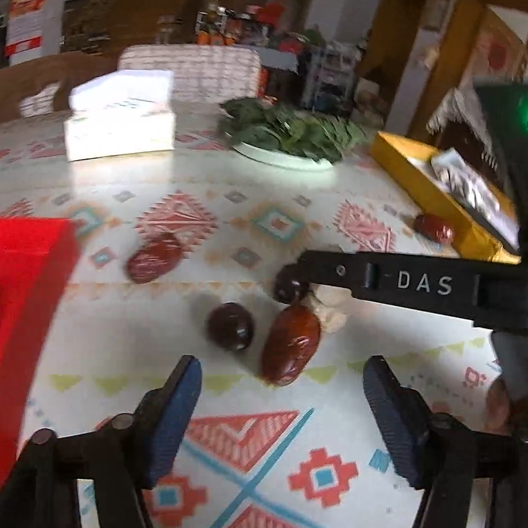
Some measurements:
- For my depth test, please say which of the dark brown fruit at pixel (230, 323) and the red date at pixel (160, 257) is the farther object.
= red date
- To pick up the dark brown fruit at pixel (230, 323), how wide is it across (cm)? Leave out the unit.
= 2.6
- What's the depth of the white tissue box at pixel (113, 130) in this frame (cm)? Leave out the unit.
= 28.0
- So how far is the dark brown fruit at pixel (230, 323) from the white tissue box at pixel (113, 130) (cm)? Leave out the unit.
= 28.8
